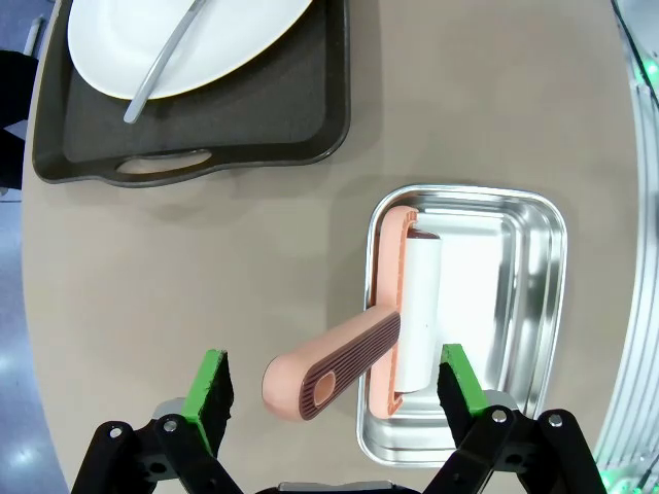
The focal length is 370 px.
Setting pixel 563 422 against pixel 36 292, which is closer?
pixel 563 422

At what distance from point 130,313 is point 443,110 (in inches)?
12.02

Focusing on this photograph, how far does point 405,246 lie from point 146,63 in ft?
0.823

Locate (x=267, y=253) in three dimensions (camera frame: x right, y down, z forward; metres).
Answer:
(-0.046, 0.001, 0.278)

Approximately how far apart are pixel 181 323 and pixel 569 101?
1.219ft

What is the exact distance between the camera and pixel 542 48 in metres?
0.245

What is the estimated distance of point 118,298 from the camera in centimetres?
29.2

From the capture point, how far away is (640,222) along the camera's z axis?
0.248 m

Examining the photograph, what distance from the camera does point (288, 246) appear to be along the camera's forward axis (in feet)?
0.905

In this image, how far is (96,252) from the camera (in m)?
0.290

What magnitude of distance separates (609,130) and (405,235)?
0.220 metres

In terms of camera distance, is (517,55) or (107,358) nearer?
(517,55)

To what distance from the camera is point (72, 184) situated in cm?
28.8

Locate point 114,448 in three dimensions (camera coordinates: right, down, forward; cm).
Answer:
(-6.3, 5.7, 8.7)

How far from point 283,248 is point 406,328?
0.358ft

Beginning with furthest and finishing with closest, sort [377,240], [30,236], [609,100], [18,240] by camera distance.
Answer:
[18,240]
[30,236]
[609,100]
[377,240]

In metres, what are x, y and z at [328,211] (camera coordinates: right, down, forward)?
(0.000, -0.030, 0.271)

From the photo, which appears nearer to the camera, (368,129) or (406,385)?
(406,385)

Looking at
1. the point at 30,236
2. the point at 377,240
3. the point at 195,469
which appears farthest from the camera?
the point at 30,236

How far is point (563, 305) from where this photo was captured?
0.261m

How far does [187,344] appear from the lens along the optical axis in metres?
0.289

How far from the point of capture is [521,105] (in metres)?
0.251

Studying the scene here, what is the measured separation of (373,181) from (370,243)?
0.232ft
